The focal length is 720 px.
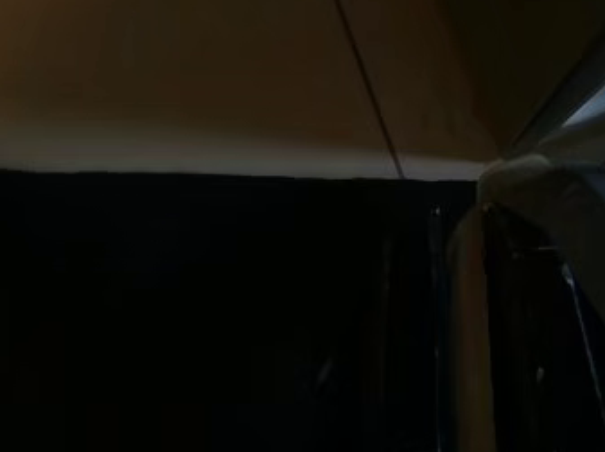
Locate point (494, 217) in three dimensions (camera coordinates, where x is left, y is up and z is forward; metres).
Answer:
(-0.027, 0.001, 0.099)

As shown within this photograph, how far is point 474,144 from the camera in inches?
20.77

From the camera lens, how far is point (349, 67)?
541 millimetres

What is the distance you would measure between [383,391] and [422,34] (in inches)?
19.28

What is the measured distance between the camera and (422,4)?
53.2cm

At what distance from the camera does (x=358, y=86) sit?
54.0 cm

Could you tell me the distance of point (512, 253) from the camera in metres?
0.089

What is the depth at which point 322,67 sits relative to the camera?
544 millimetres

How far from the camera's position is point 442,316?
8.6 centimetres

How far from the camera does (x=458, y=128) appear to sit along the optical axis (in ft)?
1.732

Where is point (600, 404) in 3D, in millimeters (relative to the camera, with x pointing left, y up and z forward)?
(-30, -18, 71)

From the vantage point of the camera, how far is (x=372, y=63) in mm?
539

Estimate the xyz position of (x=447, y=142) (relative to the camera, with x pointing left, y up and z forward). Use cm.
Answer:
(-11.1, 6.3, 53.0)
